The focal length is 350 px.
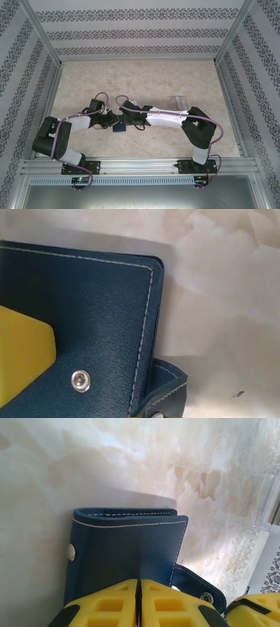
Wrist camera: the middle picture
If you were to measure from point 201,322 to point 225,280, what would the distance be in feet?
0.063

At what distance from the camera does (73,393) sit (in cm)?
14.3

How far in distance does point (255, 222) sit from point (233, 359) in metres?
0.054

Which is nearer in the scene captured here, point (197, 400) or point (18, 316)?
point (18, 316)

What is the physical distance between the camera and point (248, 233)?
13.3 cm

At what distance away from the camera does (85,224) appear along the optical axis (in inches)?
6.11

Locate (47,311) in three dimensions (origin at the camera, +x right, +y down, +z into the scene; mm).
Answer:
(-38, -1, 147)

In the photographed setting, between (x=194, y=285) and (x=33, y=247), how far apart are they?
71 mm

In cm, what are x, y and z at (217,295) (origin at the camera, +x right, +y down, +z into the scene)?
(3.1, -0.7, 13.8)

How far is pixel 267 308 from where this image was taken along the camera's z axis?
0.132 meters

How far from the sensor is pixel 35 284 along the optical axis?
0.489 feet

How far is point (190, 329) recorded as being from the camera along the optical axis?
142 mm

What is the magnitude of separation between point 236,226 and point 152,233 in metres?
0.034

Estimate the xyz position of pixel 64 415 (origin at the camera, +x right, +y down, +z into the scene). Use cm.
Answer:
(-3.1, 4.2, 14.5)

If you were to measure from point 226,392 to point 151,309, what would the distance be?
0.045 metres

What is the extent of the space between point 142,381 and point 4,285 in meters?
0.074

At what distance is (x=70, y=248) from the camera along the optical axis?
0.158m

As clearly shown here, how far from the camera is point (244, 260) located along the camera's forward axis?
13.4 centimetres

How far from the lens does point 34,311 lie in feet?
0.488

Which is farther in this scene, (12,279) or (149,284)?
(12,279)

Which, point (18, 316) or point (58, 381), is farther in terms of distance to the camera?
point (58, 381)
